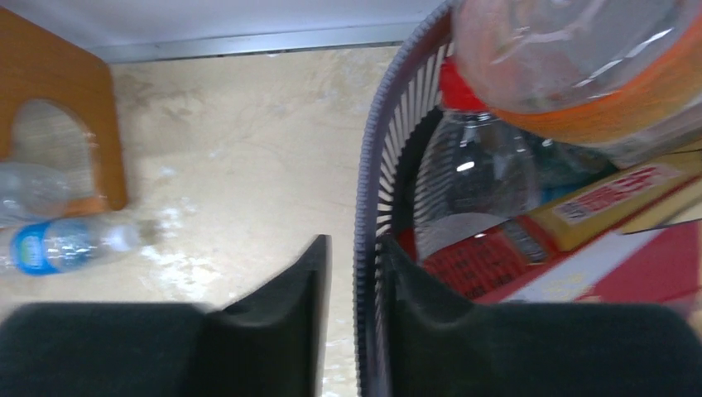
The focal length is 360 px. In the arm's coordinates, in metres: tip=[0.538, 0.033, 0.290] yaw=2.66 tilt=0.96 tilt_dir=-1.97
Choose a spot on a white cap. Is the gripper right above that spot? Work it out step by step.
White cap: at (122, 239)
Spot straight below the gripper: (354, 241)
Error right in the image ≈ -0.295 m
Error up in the image ≈ -0.008 m
Image right, in the arm's axes = (cos(yaw), sin(yaw)) = (cos(2.66), sin(2.66)) = (-0.886, 0.463)
Image up, in the arm's axes = (-sin(yaw), cos(yaw)) = (-0.463, -0.886)
Move = error right * image right + error up * image up = -0.295 * (-0.886, 0.463) + (-0.008) * (-0.463, -0.886) = (0.265, -0.129) m
Target = tip + move = (0.538, 0.033) + (0.265, -0.129) = (0.803, -0.096) m
Length of the move = sqrt(0.265^2 + (-0.129)^2) = 0.295 m
Lined up (within 0.02 m)? 0.295 >= 0.02, so no
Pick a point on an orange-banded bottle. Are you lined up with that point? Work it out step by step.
Orange-banded bottle: at (593, 86)
Spot straight below the gripper: (354, 241)
Error right in the image ≈ 0.075 m
Error up in the image ≈ 0.047 m
Image right, in the arm's axes = (cos(yaw), sin(yaw)) = (cos(2.66), sin(2.66)) = (-0.886, 0.463)
Image up, in the arm's axes = (-sin(yaw), cos(yaw)) = (-0.463, -0.886)
Move = error right * image right + error up * image up = 0.075 * (-0.886, 0.463) + 0.047 * (-0.463, -0.886) = (-0.088, -0.007) m
Target = tip + move = (0.538, 0.033) + (-0.088, -0.007) = (0.450, 0.026) m
Length of the move = sqrt((-0.088)^2 + (-0.007)^2) = 0.088 m
Lined up (within 0.02 m)? 0.088 >= 0.02, so no
